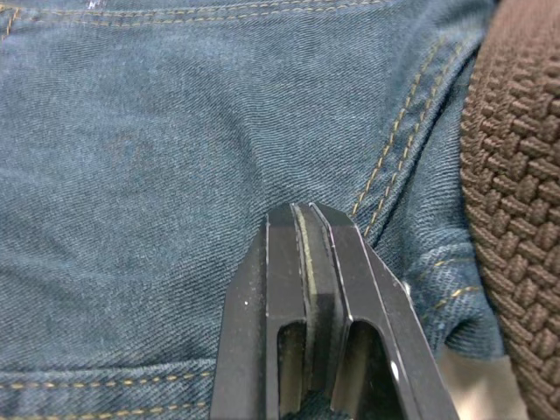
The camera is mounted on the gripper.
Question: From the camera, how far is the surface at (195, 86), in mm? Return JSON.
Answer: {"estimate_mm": 114}

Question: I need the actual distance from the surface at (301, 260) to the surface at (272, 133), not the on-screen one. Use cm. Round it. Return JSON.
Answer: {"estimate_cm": 5}

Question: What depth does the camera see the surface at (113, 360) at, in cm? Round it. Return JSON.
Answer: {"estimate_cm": 8}

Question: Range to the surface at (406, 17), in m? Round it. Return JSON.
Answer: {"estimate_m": 0.12}

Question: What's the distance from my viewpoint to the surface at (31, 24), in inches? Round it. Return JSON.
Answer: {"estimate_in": 5}

